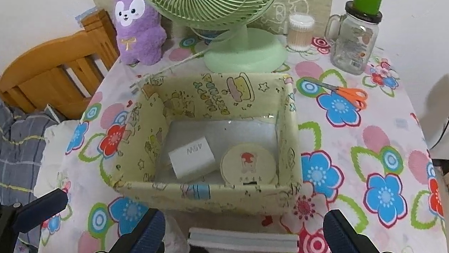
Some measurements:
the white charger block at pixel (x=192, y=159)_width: 2.2 in
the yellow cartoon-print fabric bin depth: 11.5 in
